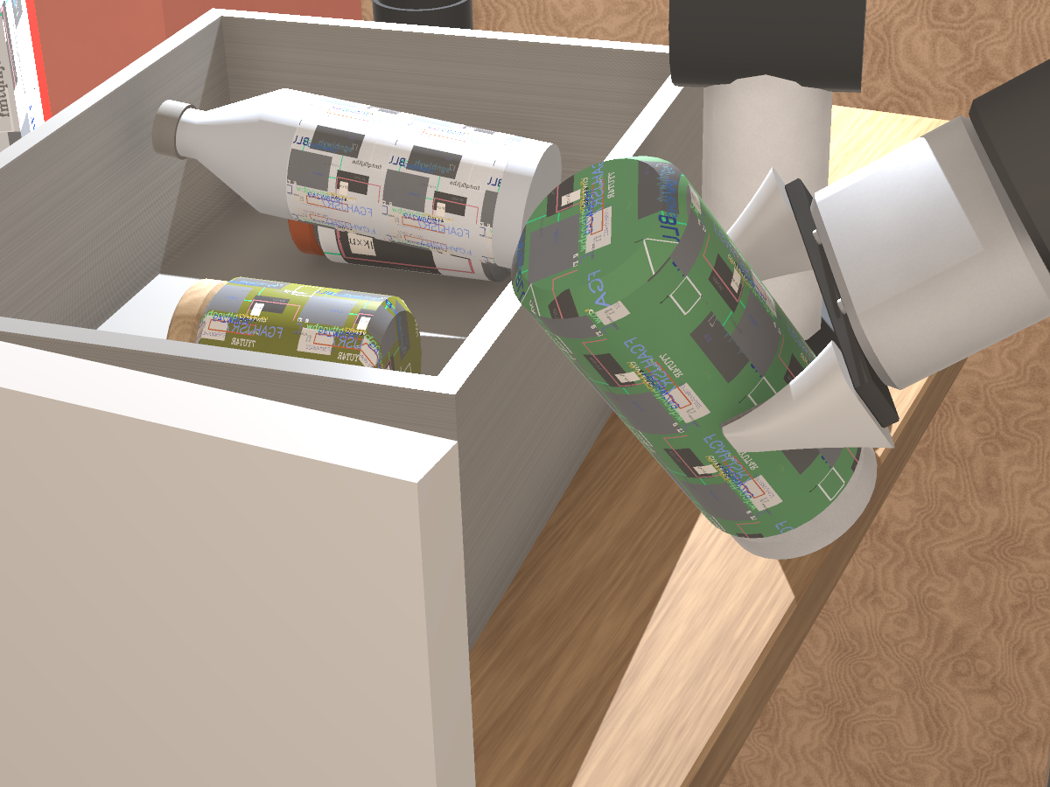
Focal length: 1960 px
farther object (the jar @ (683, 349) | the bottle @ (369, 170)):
The bottle.
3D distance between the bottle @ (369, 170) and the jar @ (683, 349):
42.9 centimeters.
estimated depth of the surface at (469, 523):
77.0 centimeters.
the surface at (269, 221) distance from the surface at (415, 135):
20.1 centimeters.
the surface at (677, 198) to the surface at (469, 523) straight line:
22.6 centimeters.
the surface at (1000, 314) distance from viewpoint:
58.3 centimeters.
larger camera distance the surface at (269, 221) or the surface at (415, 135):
The surface at (269, 221).
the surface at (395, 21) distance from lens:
126.9 centimeters.
